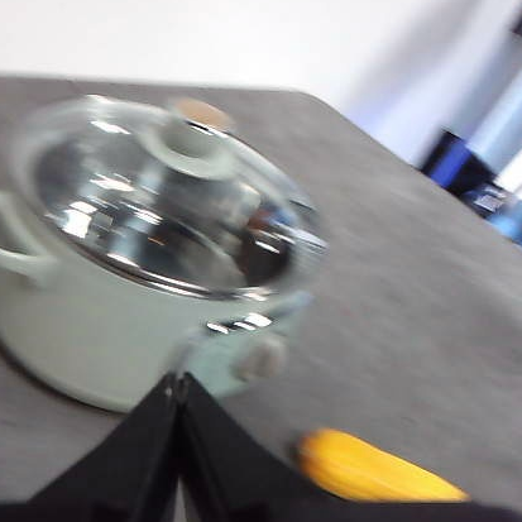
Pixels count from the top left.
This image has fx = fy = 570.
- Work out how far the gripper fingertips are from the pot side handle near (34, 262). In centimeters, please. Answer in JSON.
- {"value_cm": 21.6}
